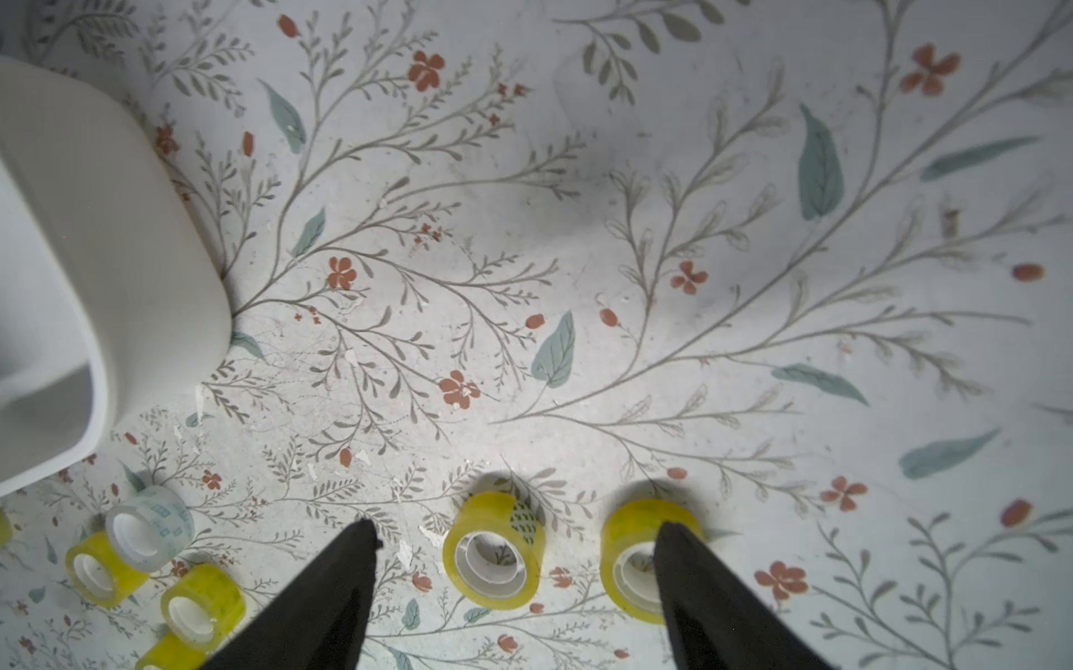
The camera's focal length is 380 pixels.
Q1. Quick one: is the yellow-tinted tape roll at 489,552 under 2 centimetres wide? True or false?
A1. False.

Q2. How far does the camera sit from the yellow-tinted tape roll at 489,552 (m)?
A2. 0.200

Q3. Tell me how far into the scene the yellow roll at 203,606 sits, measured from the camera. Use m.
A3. 0.239

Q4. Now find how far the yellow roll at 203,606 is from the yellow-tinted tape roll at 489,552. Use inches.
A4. 7.8

